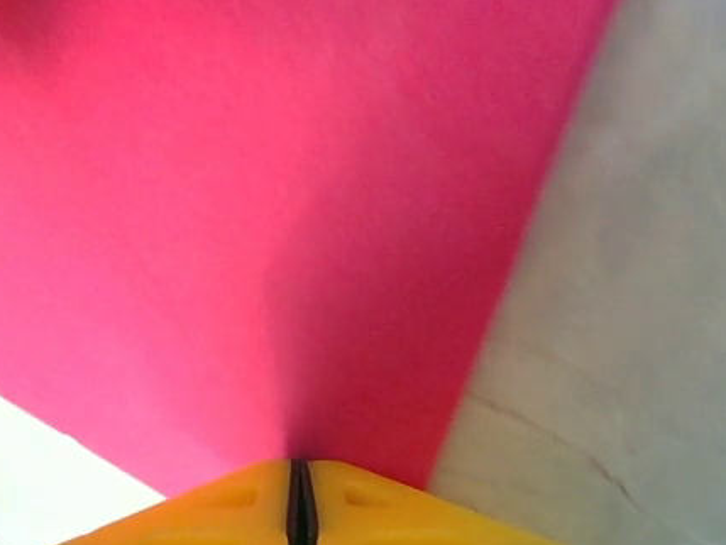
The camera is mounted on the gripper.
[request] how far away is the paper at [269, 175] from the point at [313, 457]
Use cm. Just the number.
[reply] 4.0
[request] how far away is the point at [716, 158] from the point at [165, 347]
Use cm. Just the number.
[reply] 6.9
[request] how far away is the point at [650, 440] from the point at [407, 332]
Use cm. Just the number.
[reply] 2.6
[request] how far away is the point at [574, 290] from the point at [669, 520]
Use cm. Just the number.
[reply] 2.8
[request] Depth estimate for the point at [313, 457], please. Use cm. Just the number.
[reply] 8.9
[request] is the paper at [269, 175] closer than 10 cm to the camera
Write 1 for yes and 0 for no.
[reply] 1
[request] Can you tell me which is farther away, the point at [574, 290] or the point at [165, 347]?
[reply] point at [165, 347]
